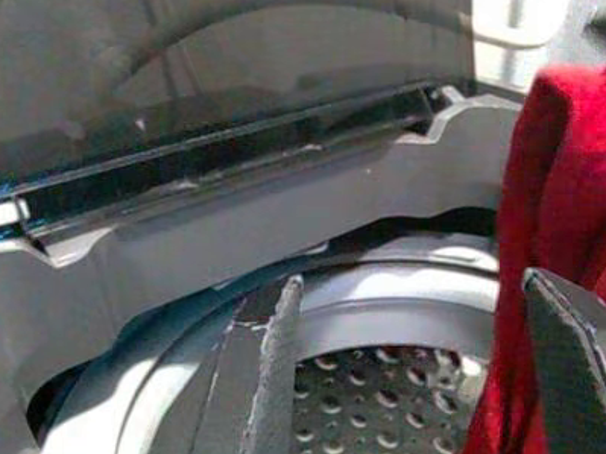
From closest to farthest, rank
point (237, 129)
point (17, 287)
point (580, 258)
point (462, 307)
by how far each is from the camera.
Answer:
point (580, 258), point (17, 287), point (237, 129), point (462, 307)

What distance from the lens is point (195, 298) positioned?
469 mm

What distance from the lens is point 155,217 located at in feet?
1.25

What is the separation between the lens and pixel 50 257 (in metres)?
0.34

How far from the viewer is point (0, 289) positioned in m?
0.32

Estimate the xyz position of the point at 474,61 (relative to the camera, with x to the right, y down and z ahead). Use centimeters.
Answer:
(14.5, -14.1, 51.5)

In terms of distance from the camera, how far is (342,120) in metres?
0.46

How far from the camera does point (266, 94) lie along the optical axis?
0.44m

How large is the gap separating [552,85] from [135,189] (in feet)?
0.81

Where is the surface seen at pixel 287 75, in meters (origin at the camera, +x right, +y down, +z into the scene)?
(-0.011, -0.108, 0.439)

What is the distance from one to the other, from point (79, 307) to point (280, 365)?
0.30m

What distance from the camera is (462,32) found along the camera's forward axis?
1.639 ft

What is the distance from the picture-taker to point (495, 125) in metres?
0.48

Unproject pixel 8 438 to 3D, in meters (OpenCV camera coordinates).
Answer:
(-0.120, 0.086, 0.259)

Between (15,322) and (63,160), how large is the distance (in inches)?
3.94

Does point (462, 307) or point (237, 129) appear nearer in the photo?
point (237, 129)

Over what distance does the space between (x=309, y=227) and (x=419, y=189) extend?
10.0cm

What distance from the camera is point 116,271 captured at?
372mm

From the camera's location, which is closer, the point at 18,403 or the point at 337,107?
the point at 18,403

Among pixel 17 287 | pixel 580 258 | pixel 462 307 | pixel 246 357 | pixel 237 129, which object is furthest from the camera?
pixel 462 307

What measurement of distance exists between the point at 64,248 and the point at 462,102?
1.028 ft

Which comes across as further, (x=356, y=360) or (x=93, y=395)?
(x=356, y=360)

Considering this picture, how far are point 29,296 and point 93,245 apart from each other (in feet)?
0.14
